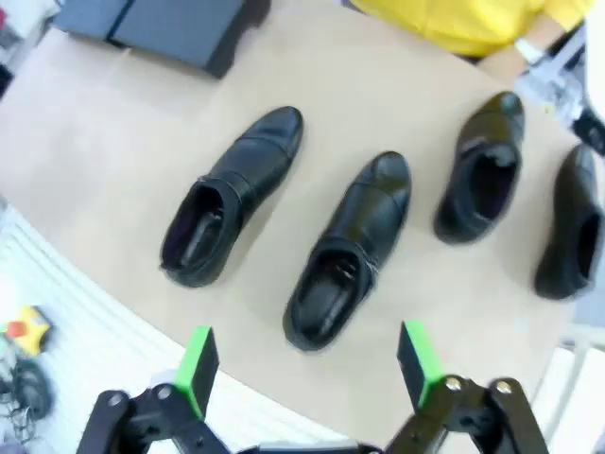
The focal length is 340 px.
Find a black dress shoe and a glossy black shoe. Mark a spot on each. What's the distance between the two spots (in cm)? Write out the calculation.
Black dress shoe: at (228, 199), depth ≈ 35.9 cm
Glossy black shoe: at (486, 170), depth ≈ 37.7 cm
Gap across the image ≈ 30.8 cm
Depth gap = 37.7 - 35.9 = 1.8 cm
Total distance = √(gap across the image² + depth gap²) = √(30.8² + 1.8²) = 30.9 cm
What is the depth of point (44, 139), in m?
0.497
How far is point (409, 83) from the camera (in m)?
0.474
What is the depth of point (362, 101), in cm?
47.2
